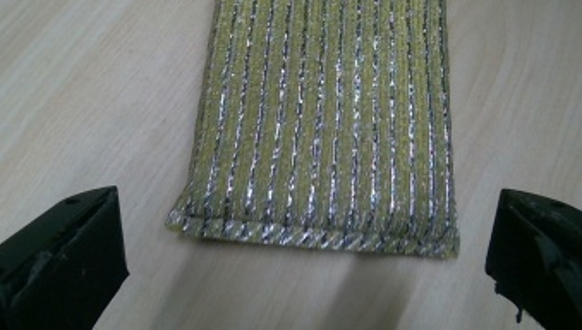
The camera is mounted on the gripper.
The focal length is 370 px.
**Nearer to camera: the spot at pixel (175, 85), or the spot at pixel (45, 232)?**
the spot at pixel (45, 232)

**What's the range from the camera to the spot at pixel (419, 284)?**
4.9 inches

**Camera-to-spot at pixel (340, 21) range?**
6.2 inches

